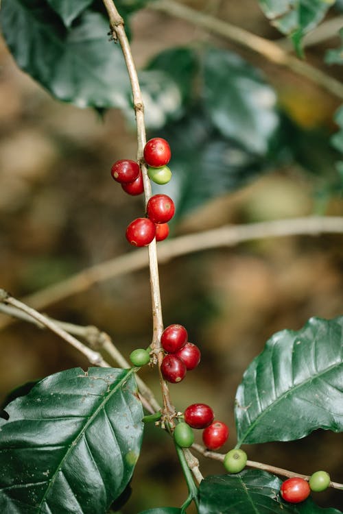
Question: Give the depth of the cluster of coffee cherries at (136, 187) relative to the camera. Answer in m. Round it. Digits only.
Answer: 0.38

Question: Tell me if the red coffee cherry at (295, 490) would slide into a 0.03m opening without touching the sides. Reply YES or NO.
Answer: YES

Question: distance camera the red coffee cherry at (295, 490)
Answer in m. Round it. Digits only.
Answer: 0.36

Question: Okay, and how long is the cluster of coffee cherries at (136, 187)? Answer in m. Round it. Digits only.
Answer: 0.05

